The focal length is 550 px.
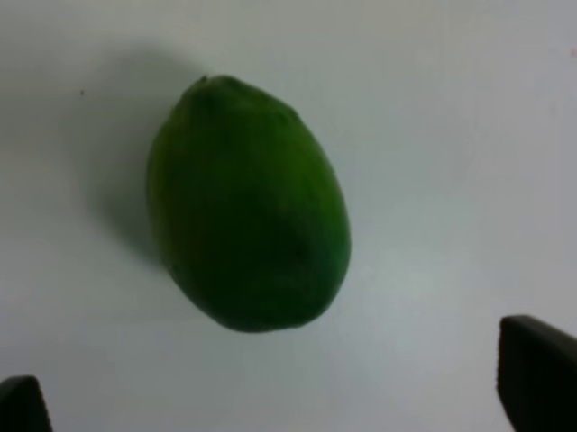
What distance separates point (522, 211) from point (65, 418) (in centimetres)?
18.8

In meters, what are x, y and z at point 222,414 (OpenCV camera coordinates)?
(-0.024, 0.074, 0.202)

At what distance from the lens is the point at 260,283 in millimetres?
137

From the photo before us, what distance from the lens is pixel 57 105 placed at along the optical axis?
169mm

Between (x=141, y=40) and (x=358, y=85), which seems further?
(x=358, y=85)

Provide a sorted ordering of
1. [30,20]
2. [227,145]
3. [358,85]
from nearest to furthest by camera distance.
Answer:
[227,145] < [30,20] < [358,85]

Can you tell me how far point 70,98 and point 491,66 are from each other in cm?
15.0

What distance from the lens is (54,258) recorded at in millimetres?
176

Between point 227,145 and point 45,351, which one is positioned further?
point 45,351

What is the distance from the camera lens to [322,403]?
0.21 m

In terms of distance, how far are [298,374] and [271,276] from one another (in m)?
0.09

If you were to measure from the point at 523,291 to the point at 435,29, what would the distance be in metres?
0.11

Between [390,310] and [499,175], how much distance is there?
69 mm

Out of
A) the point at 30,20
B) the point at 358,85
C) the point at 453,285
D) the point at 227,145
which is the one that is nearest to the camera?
the point at 227,145

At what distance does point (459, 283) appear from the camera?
222 millimetres

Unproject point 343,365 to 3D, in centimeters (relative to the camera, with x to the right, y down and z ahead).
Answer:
(2.2, 5.9, 21.3)

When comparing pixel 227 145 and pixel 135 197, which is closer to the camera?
pixel 227 145

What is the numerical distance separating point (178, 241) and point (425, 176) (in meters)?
0.11

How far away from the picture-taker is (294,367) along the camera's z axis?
207 millimetres

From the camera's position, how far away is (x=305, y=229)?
13.7cm

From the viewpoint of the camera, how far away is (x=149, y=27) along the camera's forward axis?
0.567 ft

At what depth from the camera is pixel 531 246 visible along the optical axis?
0.23 meters

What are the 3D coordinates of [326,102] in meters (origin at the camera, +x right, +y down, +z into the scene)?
(0.014, -0.039, 0.193)
